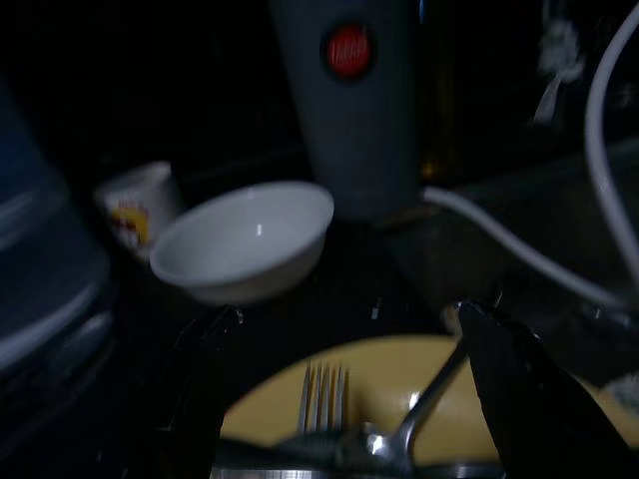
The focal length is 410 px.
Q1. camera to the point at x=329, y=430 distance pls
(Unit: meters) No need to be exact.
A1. approximately 0.18 m

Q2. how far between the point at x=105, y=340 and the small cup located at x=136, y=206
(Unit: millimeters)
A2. approximately 133 mm

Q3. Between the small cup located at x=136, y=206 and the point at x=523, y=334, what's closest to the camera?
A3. the point at x=523, y=334

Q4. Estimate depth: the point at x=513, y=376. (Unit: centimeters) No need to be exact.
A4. approximately 8 cm

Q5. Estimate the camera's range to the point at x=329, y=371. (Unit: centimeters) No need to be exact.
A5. approximately 21 cm

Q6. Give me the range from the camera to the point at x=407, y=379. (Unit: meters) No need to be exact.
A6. approximately 0.20 m

